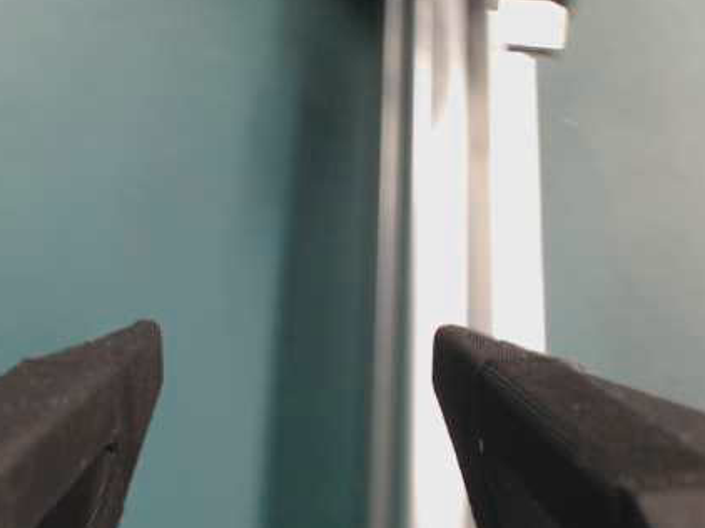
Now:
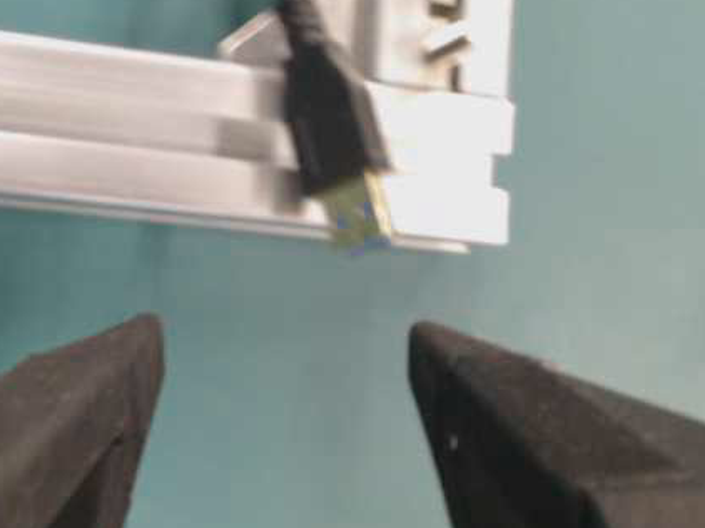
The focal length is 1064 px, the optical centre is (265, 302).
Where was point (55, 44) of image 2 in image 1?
out of view
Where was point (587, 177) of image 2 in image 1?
out of view
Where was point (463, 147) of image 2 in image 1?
out of view
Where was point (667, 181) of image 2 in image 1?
out of view
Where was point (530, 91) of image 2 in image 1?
out of view
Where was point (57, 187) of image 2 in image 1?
out of view
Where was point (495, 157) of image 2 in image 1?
out of view
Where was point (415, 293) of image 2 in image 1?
out of view
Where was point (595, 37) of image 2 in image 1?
out of view
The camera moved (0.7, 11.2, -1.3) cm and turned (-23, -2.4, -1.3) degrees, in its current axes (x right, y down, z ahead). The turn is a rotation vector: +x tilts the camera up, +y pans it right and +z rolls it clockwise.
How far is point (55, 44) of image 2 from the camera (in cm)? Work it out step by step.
Same point in image 1: out of view, so can't triangulate
Estimated depth ≈ 19.9 cm
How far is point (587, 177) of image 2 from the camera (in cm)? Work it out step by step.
Same point in image 1: out of view, so can't triangulate
Estimated depth ≈ 25.4 cm
